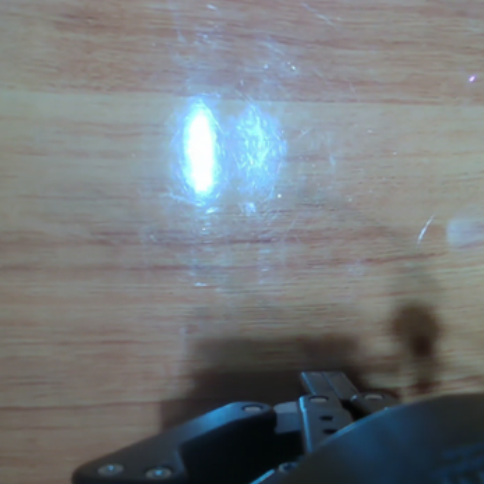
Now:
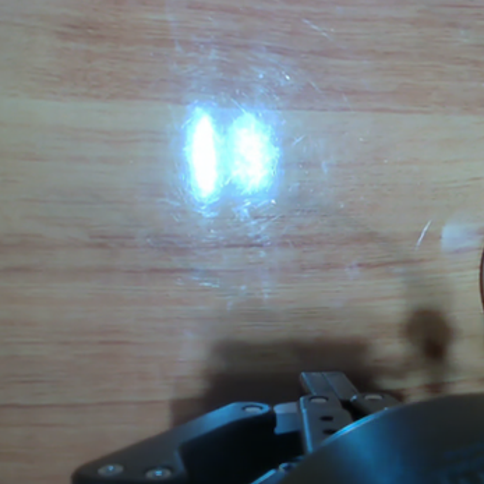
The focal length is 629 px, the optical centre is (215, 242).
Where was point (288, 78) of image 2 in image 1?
[293, 69]
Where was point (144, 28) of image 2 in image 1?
[145, 18]
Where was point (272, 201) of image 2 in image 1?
[278, 195]
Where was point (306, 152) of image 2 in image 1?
[313, 145]
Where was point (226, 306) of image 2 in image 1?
[232, 303]
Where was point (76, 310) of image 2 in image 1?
[77, 309]
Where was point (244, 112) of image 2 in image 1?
[249, 104]
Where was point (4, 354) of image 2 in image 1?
[3, 356]
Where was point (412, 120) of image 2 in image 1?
[421, 111]
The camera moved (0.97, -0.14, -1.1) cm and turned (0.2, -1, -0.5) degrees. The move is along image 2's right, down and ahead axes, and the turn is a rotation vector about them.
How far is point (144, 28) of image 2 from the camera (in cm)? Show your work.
Same point in image 1: (145, 18)
Lens distortion: small
Without the rotation = (145, 18) rotated by (-0.2, 1, 0.5) degrees = (158, 20)
Shift in x = 158 - 144 = 14 px
Pixels from centre = 158 - 215 = -57 px
Depth = (focal length * move right - pixels from centre * move ahead) / shift = (629 * 0.97 - (-57) * (-1.1)) / 14 = (610.13 - 62.7) / 14 = 547.43 / 14 = 39.1 cm
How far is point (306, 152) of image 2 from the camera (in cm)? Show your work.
Same point in image 1: (313, 145)
Lens distortion: small
Without the rotation = (313, 145) rotated by (-0.2, 1, 0.5) degrees = (325, 148)
Shift in x = 325 - 306 = 19 px
Pixels from centre = 325 - 215 = 110 px
Depth = (focal length * move right - pixels from centre * move ahead) / shift = (629 * 0.97 - 110 * (-1.1)) / 19 = (610.13 - (-121)) / 19 = 731.13 / 19 = 38.5 cm
